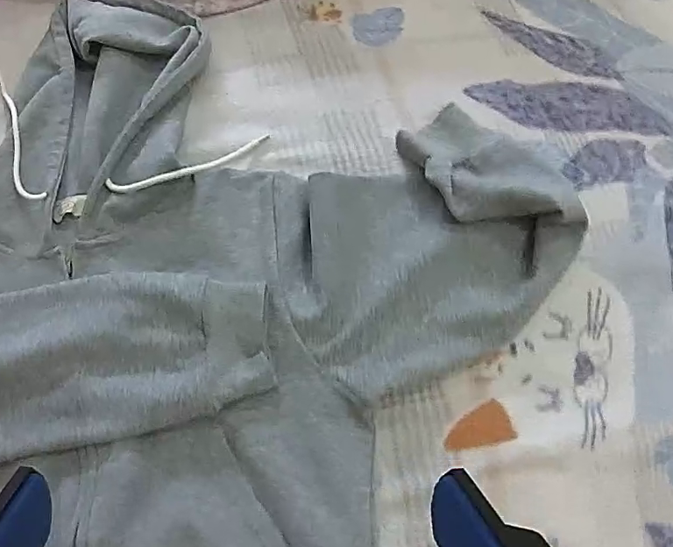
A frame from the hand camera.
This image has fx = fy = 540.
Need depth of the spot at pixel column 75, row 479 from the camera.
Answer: It's about 352mm away.
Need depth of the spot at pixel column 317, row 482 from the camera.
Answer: It's about 358mm away.
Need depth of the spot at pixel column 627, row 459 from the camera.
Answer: It's about 380mm away.
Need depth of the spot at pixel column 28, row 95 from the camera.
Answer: It's about 464mm away.
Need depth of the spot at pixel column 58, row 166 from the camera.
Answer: It's about 432mm away.
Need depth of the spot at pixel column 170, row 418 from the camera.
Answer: It's about 372mm away.
